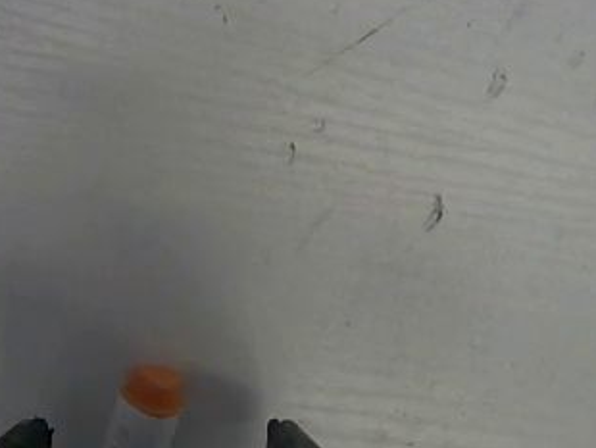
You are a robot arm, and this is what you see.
The spot at pixel [95, 283] is at a depth of 0.145 m.
In this image, the depth of the spot at pixel [125, 85] is roughly 0.141 m.
The front-to-back separation from the spot at pixel [198, 224] back to the spot at pixel [514, 418] is 0.022 m.
Measured from the camera, the spot at pixel [137, 56] is 0.141 m away.
The distance of the spot at pixel [416, 191] from the spot at pixel [95, 283] is about 0.067 m.
From the lens, the spot at pixel [416, 191] is about 0.157 m away.
